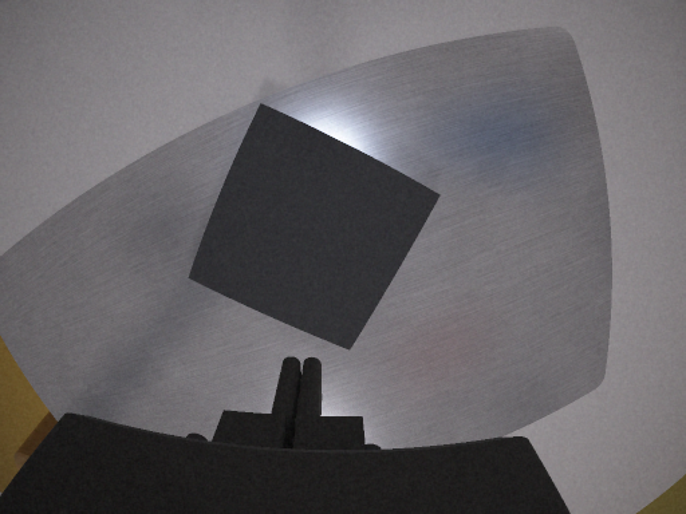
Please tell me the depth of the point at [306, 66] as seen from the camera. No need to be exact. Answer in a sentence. Seen from the camera, the point at [306, 66] lies at a depth of 13 centimetres.
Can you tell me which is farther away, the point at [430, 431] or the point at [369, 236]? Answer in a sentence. Depth comparison of the point at [430, 431] and the point at [369, 236]: the farther is the point at [430, 431].
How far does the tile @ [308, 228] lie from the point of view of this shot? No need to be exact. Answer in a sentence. The tile @ [308, 228] lies at roughly 14 centimetres from the camera.
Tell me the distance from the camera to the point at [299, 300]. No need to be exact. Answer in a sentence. The point at [299, 300] appears at a camera distance of 15 centimetres.
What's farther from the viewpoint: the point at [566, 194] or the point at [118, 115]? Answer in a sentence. Ranking the point at [566, 194] and the point at [118, 115] by depth, the farther comes out as the point at [566, 194].
